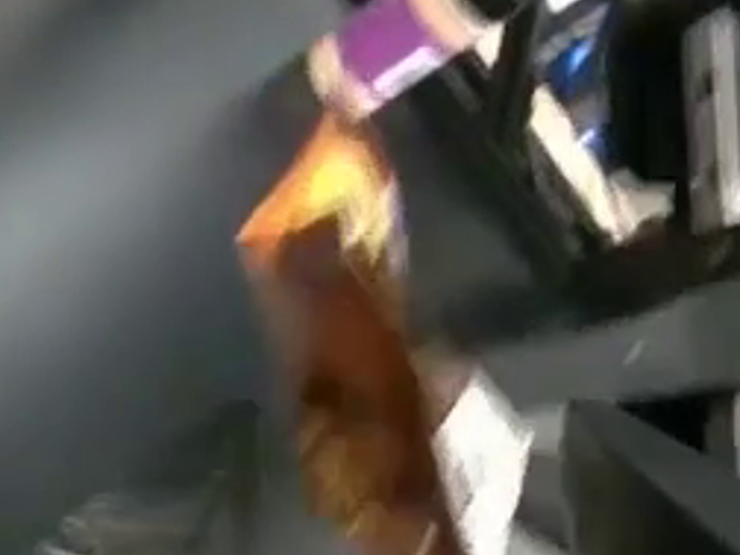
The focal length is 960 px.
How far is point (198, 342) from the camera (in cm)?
35.6
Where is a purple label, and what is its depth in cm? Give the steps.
Position in the image: (394, 57)
Endpoints: (345, 73), (422, 24)
Apparent span = √((422 - 345)² + (73 - 24)²) = 91 px
Actual span ≈ 4.6 cm
Depth = focal length × actual span / apparent span = 960 × 4.6 / 91 = 48.5 cm
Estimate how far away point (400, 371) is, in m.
0.110
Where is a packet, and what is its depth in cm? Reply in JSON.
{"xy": [415, 439], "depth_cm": 11.1}
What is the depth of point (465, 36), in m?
0.459
